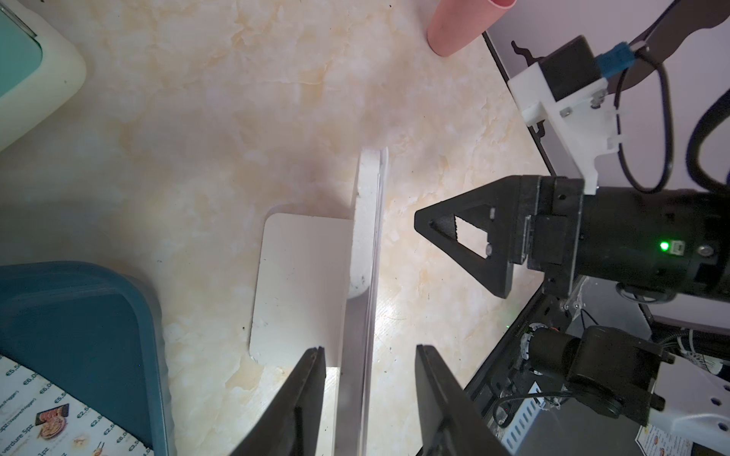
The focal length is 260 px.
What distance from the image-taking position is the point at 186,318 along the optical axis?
245mm

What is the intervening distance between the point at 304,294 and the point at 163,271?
134mm

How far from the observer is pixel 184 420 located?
238mm

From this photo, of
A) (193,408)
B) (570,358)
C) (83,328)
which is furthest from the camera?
(570,358)

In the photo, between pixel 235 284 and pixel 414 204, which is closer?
pixel 235 284

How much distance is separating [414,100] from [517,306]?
347mm

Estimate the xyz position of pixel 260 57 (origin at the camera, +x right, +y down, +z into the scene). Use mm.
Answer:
(-124, -174, 293)

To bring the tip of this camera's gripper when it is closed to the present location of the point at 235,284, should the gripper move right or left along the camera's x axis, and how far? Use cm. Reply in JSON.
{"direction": "left", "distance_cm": 13.7}

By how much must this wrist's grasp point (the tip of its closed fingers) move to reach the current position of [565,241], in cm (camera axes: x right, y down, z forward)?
(11.2, -3.8, 4.9)

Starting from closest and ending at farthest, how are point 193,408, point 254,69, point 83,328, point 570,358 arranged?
point 83,328, point 193,408, point 254,69, point 570,358

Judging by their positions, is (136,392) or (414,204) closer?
(136,392)

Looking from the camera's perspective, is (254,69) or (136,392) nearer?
(136,392)

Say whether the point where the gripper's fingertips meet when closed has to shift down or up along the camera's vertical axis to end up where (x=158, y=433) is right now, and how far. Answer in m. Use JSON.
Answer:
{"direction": "down", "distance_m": 0.089}

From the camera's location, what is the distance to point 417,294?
0.347 meters

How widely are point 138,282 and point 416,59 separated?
0.422 meters

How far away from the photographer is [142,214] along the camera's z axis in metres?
0.239

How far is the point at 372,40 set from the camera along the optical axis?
0.354 meters

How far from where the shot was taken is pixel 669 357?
0.910 feet

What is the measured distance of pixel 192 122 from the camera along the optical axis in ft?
0.857

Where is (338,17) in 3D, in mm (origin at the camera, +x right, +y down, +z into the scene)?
(-39, -249, 336)

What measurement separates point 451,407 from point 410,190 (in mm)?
305

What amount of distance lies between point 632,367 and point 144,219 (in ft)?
1.744

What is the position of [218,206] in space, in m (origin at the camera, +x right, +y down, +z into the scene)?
(-0.155, -0.012, 0.264)

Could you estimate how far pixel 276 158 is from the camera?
0.291m

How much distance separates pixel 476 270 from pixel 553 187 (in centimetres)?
6.4

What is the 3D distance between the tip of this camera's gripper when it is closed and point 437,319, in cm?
28.8

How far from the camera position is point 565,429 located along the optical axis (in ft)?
1.412
